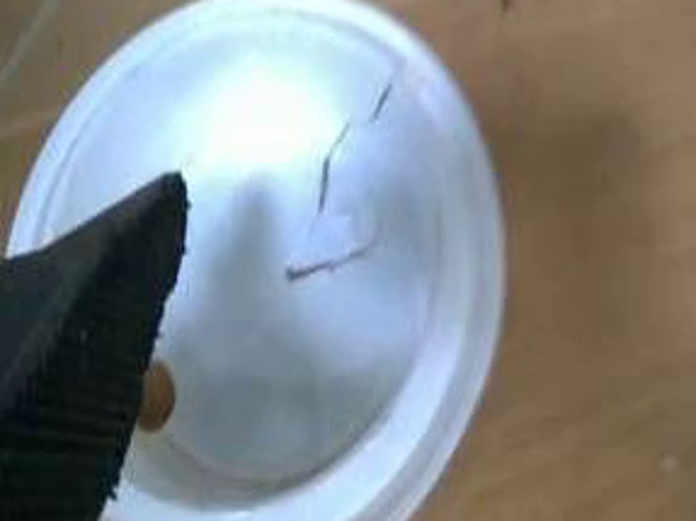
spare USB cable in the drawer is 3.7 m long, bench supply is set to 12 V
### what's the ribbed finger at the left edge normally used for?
It's used for gripping and holding objects.

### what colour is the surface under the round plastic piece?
The surface is brown.

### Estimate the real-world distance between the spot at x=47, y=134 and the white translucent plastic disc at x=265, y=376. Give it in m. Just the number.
0.071

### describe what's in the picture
A dark ribbed gripper finger reaches over a round white plastic piece with thin dark strands and a small orange-brown object on it, all on a brown surface.

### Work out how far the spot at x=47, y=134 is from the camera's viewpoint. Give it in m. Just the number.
0.176

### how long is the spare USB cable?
The spare USB cable is 3.7 m long.

